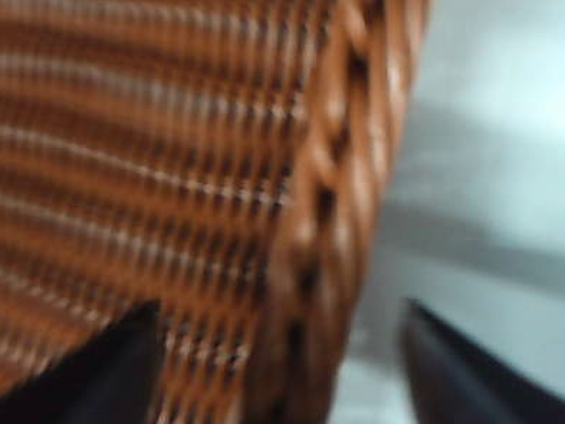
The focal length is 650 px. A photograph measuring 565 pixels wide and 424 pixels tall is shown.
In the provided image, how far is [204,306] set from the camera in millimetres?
168

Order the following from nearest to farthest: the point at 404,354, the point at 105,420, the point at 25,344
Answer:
the point at 105,420 < the point at 404,354 < the point at 25,344

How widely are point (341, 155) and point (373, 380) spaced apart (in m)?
0.08

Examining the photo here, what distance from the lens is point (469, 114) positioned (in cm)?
15.4

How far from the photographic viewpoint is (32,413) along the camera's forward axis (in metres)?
0.09

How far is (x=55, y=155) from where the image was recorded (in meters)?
0.19

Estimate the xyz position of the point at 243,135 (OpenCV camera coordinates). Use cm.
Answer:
(-1.0, -2.0, 16.7)

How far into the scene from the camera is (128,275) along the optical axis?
0.18m

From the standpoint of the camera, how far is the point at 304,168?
4.42 inches

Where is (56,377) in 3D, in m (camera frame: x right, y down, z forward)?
(-0.033, 0.024, 0.096)

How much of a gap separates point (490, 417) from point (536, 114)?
0.268 feet

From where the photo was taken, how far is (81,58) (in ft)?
0.62

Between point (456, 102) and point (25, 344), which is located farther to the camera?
point (25, 344)

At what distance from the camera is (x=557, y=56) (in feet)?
0.48

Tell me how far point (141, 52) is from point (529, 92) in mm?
102

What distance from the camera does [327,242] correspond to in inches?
4.32

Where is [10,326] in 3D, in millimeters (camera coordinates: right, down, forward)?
(-82, 35, 197)

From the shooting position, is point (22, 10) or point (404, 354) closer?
point (404, 354)

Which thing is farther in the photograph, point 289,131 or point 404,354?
point 289,131

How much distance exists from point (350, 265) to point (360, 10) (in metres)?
0.04

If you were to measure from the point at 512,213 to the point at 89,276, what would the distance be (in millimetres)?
114

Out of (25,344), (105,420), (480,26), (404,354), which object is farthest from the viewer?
(25,344)
